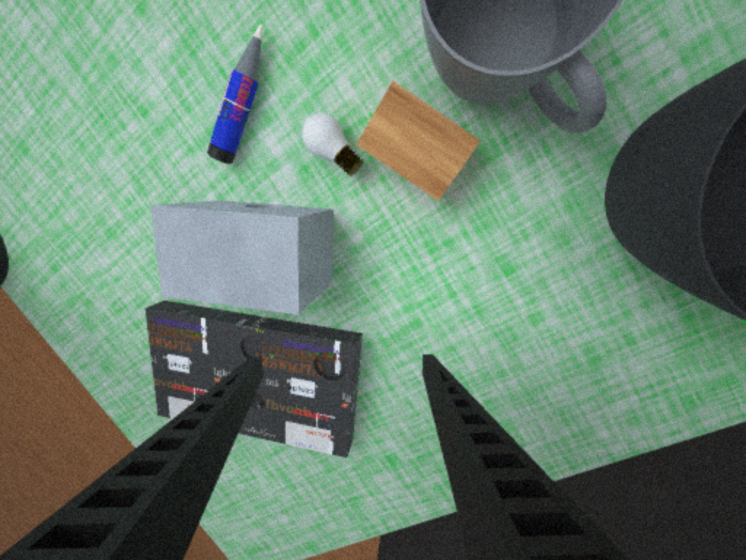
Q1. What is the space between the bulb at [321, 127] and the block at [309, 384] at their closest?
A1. About 11 centimetres.

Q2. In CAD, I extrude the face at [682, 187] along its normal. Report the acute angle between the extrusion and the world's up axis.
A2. About 90°.

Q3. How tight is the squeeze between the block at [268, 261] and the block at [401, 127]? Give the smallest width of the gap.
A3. About 5 centimetres.

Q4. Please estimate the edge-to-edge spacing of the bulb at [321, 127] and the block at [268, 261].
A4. About 3 centimetres.

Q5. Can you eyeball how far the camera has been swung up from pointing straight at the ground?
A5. About 19°.

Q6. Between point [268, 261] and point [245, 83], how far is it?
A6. About 12 centimetres.

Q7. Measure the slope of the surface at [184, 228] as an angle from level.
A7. About 0°.

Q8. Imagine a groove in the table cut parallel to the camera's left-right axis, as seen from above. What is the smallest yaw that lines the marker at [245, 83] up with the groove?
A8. About 63°.

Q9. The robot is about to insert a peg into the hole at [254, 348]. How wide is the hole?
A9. About 2 centimetres.

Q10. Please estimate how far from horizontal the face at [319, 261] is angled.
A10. About 90°.

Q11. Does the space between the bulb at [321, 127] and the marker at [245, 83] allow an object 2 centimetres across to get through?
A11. Yep.

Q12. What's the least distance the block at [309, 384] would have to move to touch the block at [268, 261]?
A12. About 3 centimetres.

